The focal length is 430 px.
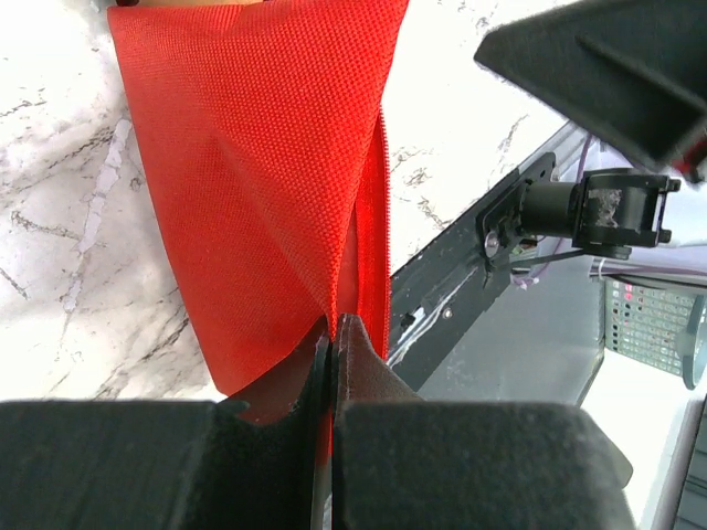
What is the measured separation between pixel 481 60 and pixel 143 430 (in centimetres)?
17.4

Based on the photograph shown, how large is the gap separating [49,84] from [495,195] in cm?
40.6

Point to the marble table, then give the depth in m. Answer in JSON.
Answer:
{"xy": [66, 221], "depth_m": 0.187}

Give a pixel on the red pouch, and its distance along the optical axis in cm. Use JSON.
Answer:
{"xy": [254, 166], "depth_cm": 12.3}

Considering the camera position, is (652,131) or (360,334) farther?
(652,131)

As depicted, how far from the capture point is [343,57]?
10.8 centimetres

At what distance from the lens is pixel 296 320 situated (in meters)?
0.15

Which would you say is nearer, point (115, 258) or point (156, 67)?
point (156, 67)

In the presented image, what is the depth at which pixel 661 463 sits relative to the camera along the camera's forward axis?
6.833 ft

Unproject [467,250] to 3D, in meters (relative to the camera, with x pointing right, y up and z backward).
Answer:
(0.114, 0.021, -0.447)

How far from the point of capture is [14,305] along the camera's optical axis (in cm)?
17.9

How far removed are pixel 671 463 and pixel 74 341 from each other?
2626 millimetres

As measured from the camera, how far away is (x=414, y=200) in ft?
1.21

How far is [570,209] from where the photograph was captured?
45.6 cm

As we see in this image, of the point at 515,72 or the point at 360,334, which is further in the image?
the point at 515,72

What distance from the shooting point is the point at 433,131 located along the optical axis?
14.60 inches

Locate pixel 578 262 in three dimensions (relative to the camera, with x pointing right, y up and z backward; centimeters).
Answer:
(36.9, 1.4, -71.9)

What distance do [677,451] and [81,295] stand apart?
2.67 m

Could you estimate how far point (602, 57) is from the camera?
15.0 cm
